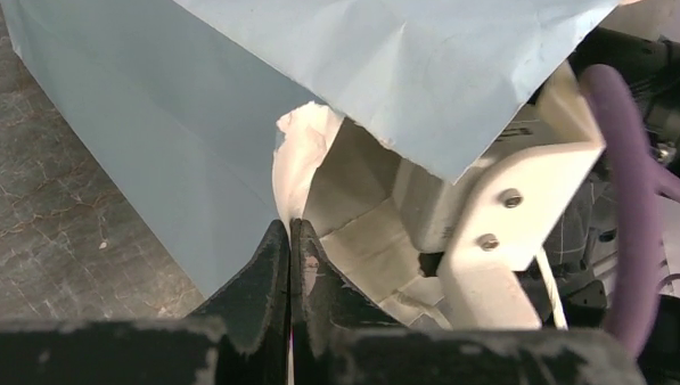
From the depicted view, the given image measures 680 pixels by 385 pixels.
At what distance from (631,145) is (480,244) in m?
0.049

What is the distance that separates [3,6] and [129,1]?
0.154 m

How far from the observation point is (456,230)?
148 mm

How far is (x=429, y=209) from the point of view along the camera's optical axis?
0.144 m

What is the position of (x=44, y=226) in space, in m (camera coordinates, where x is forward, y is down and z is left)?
(0.281, 0.020, 0.177)

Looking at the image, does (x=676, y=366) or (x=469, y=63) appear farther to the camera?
(x=676, y=366)

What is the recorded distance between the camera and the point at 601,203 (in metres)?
0.530

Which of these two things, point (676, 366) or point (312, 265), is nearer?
point (312, 265)

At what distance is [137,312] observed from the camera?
0.311m

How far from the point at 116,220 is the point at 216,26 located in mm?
210

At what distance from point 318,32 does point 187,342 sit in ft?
0.369

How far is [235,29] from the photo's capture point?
138 mm

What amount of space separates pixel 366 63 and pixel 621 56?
0.399 feet

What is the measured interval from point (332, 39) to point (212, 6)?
0.042 m

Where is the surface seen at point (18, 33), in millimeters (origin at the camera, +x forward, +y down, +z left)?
(261, -91, 184)

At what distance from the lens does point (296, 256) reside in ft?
0.371

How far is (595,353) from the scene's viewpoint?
0.035m

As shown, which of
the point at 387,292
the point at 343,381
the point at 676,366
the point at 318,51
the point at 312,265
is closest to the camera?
the point at 343,381

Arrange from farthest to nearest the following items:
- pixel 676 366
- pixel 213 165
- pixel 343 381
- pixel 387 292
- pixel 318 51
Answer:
1. pixel 676 366
2. pixel 387 292
3. pixel 213 165
4. pixel 318 51
5. pixel 343 381

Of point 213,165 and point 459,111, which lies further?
point 213,165

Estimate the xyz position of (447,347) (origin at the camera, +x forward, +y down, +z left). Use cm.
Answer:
(3.4, 1.0, -0.7)

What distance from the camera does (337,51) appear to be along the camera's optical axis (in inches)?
5.03

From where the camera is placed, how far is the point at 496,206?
0.142 metres
